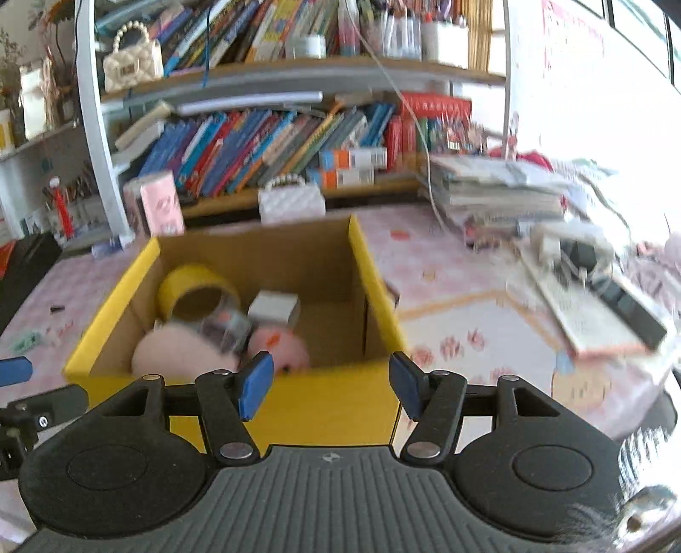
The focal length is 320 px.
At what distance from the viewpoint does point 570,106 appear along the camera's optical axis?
90.5cm

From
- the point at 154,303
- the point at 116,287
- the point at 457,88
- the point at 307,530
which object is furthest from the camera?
the point at 457,88

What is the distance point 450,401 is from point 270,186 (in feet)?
2.08

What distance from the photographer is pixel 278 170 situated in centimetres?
68.5

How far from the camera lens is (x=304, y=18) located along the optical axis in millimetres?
499

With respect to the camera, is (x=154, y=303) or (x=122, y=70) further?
(x=122, y=70)

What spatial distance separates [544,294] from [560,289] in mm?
37

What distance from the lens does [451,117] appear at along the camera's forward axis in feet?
2.28

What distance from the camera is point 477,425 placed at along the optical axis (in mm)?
249

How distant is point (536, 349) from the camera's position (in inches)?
12.50

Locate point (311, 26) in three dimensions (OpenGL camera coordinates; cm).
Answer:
(-3.8, 54.8, -51.3)

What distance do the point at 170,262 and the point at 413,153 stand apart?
66.1 cm

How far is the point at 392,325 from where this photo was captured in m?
0.20

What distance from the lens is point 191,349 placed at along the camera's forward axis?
0.26 meters

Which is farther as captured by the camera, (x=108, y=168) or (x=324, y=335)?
(x=108, y=168)

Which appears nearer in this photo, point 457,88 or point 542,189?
point 542,189

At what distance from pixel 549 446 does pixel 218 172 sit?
73.2 cm

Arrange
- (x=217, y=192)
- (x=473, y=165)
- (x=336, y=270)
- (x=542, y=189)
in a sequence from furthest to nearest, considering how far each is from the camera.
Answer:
(x=217, y=192)
(x=473, y=165)
(x=542, y=189)
(x=336, y=270)

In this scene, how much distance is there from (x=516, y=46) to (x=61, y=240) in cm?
124.5

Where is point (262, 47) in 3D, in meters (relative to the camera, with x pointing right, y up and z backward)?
(-0.141, 0.495, -0.521)

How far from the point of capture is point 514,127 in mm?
625

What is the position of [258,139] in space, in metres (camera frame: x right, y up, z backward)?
(-0.157, 0.315, -0.636)

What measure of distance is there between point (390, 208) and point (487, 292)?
0.33 metres
